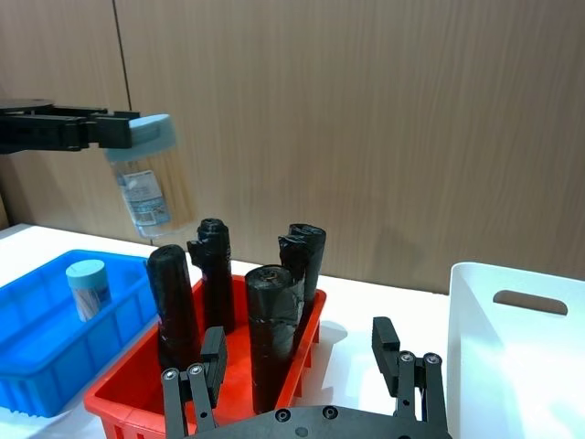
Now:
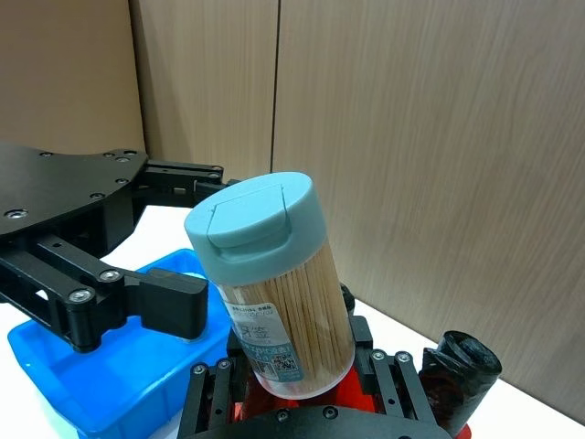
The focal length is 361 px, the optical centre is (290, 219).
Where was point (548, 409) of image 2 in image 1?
[382, 286]
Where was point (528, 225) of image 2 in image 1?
[334, 160]
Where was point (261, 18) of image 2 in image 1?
[104, 44]
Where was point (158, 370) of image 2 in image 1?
hidden
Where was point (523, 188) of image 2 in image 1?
[324, 136]
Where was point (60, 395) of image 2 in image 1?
out of view
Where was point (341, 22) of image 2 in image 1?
[173, 41]
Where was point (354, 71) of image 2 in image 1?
[192, 77]
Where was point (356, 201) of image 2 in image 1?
[218, 179]
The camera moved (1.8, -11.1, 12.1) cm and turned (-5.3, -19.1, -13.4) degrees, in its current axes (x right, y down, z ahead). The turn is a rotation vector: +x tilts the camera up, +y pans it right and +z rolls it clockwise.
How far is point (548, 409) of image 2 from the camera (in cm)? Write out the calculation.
In image 1: (382, 286)
Lens distortion: small
Corrected for the turn = (382, 286) rotated by (5.3, 19.1, 13.4) degrees = (506, 297)
Disparity in y = 297 - 409 = -112 px
Pixels from centre = 297 - 219 = 78 px
Depth = (focal length * move down - pixels from centre * move ahead) / disparity = (361 * (-11.1) - 78 * 12.1) / (-112) = (-4007.1 - 943.8) / (-112) = -4950.9 / (-112) = 44.2 cm
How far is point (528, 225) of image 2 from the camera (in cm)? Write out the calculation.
In image 1: (334, 160)
Lens distortion: small
Corrected for the turn = (334, 160) rotated by (5.3, 19.1, 13.4) degrees = (487, 145)
Disparity in y = 145 - 225 = -80 px
Pixels from centre = 145 - 219 = -74 px
Depth = (focal length * move down - pixels from centre * move ahead) / disparity = (361 * (-11.1) - (-74) * 12.1) / (-80) = (-4007.1 - (-895.4)) / (-80) = -3111.7 / (-80) = 38.9 cm
